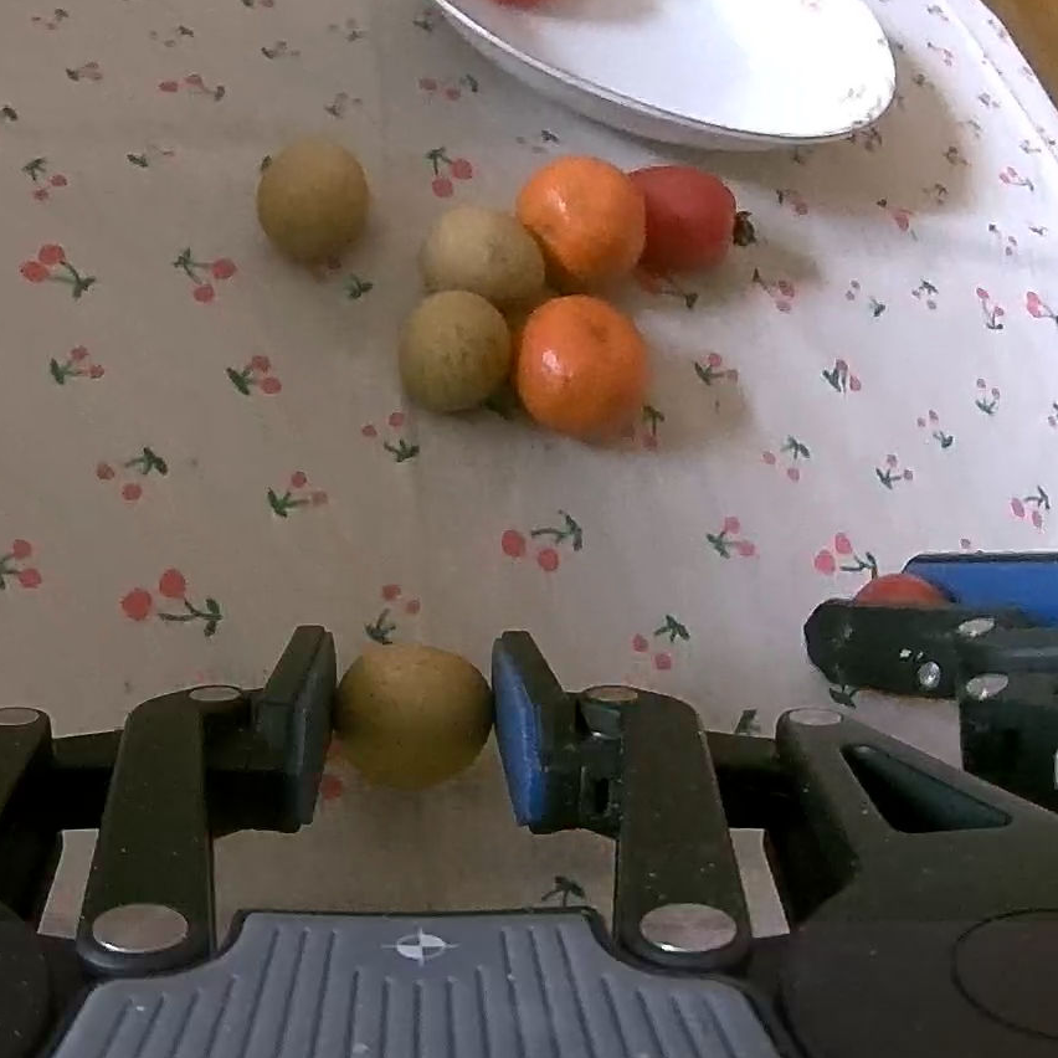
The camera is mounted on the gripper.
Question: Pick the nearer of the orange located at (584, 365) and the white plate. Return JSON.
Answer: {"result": "orange"}

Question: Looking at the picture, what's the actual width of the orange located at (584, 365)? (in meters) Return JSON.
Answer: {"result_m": 0.030}

